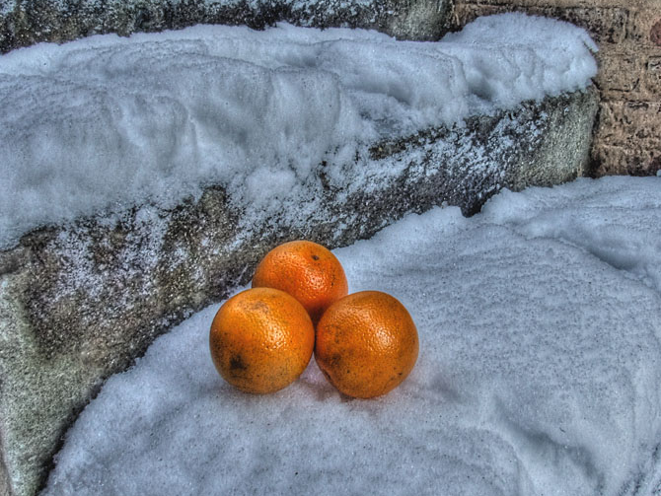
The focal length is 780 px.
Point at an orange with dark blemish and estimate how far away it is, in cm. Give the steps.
Position in the image: (366, 344)
Edges: (348, 394), (385, 293)
Span in pixels = √((385 - 348)² + (394 - 293)²) = 108 px
Actual span ≈ 7.7 cm
Distance from the camera = focal length × actual span / span in pixels = 780 × 7.7 / 108 = 55.6 cm
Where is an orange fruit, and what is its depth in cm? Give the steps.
Position in the image: (260, 340)
Edges: (233, 385), (289, 295)
Span in pixels = √((289 - 233)² + (385 - 295)²) = 106 px
Actual span ≈ 7.3 cm
Distance from the camera = focal length × actual span / span in pixels = 780 × 7.3 / 106 = 53.7 cm
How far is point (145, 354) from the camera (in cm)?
61.5
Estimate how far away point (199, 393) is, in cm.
58.4
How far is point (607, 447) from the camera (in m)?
0.575
